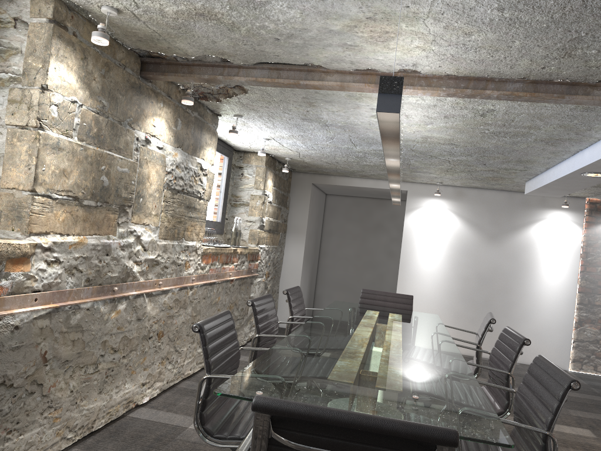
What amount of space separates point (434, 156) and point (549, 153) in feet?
3.40

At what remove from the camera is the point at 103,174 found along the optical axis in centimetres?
273

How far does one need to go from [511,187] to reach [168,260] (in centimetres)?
449

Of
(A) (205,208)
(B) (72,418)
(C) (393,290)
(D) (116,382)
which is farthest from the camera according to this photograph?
(C) (393,290)

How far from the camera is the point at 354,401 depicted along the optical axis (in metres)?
1.71

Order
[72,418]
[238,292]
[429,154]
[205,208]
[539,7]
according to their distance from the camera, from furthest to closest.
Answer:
[238,292] > [429,154] > [205,208] > [72,418] > [539,7]

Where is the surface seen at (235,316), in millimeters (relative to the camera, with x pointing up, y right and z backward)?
(-924, -663, -5270)

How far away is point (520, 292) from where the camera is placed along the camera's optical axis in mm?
6570

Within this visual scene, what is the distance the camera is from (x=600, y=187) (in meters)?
5.60

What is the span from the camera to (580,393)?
17.4ft

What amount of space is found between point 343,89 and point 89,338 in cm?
190

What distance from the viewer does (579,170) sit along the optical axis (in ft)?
13.4

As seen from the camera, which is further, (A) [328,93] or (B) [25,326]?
(A) [328,93]

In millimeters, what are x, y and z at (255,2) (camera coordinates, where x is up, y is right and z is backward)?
(904, -185, -2112)

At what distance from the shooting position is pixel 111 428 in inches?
119

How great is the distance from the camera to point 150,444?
9.43ft

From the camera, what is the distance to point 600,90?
2580 millimetres

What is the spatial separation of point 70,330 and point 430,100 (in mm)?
2397

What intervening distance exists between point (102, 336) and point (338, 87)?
1.90m

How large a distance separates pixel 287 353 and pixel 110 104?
1587 millimetres

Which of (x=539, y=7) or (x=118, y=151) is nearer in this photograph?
(x=539, y=7)

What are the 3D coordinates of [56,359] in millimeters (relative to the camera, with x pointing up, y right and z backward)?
(-648, -1179, -2517)
